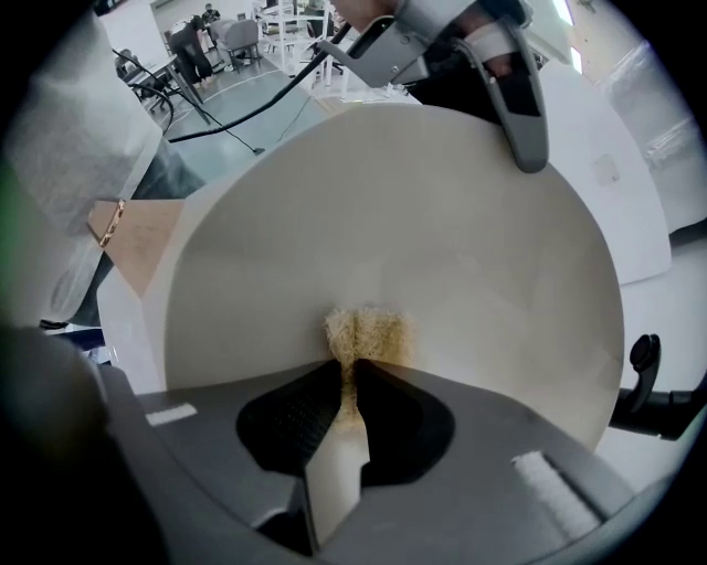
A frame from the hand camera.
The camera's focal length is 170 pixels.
Operator: Quick one: depth of the brush @ x=368, y=331? Tell me briefly.
Robot: About 11.6 centimetres.
Operator: Not the pixel distance, the real one: how far is the brush @ x=368, y=331 from the spot at pixel x=463, y=168? Tell me briefly.
Robot: Estimated: 15.0 centimetres.
Operator: What's the z-distance of the spot at pixel x=330, y=263 from the camera? Tell me briefly.
Robot: I'd say 11.3 centimetres.
Operator: How far is the spot at pixel x=383, y=301 from where the picture was taken? Tell me briefly.
Robot: 11.7 centimetres.
Operator: camera to the spot at pixel x=479, y=244 distance pls
Tell me briefly.
Robot: About 11.9 centimetres.
